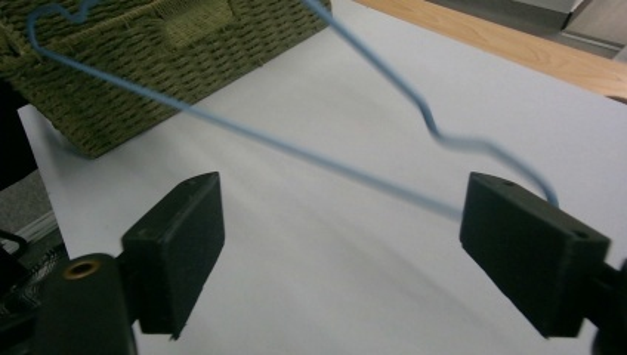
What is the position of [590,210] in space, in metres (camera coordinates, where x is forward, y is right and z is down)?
(0.257, 0.224, 0.027)

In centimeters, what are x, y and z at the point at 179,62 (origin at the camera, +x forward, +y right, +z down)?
(37.0, -15.4, -13.2)

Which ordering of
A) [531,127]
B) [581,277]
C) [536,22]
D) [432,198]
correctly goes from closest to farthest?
1. [581,277]
2. [432,198]
3. [531,127]
4. [536,22]

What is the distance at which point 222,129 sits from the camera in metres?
0.37

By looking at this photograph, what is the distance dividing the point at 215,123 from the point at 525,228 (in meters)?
0.36

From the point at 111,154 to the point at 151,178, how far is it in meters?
0.07

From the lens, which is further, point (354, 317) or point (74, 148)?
point (74, 148)

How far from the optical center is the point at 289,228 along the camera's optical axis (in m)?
0.29

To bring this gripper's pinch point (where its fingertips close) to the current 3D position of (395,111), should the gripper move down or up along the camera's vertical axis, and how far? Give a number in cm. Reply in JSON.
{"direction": "up", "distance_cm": 7.9}

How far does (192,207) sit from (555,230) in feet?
0.27

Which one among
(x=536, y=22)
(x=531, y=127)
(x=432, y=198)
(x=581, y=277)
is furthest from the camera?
(x=536, y=22)

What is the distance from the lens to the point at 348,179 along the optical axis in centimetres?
30.9

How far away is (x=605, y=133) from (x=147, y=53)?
46.3cm

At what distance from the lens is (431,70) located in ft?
1.27

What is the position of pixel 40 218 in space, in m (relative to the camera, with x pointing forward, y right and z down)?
(1.128, -0.963, 0.145)

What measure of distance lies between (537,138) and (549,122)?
0.090 ft

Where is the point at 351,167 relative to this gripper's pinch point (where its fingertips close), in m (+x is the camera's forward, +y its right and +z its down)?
(0.205, 0.029, -0.016)

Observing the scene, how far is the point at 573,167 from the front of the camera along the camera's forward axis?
0.28 meters

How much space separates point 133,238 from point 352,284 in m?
0.21

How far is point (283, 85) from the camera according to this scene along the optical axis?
1.336ft

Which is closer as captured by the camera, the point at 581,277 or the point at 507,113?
the point at 581,277

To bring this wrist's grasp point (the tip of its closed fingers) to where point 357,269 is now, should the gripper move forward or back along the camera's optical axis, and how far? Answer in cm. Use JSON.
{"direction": "forward", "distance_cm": 14.4}

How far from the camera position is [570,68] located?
15.13 inches

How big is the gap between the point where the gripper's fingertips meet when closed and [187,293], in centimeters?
5.8

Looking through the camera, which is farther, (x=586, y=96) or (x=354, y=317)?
(x=586, y=96)

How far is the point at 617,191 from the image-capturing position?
0.26 m

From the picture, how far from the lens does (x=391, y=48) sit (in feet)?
1.40
